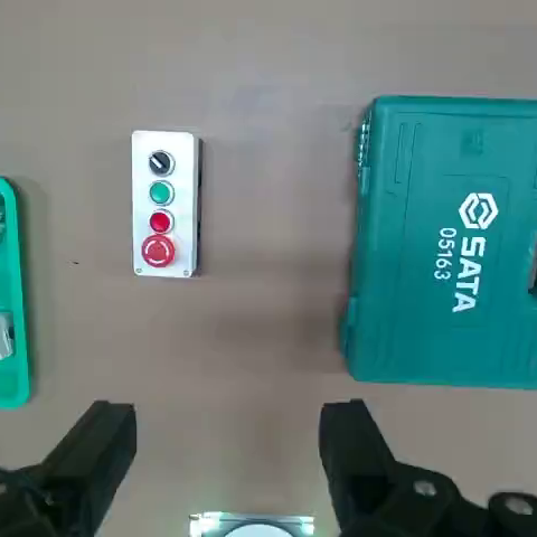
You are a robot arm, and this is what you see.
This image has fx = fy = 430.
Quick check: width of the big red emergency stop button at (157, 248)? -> 1.4 inches
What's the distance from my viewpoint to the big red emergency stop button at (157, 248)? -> 19.6 inches
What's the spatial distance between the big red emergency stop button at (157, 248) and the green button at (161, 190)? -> 2.6 inches
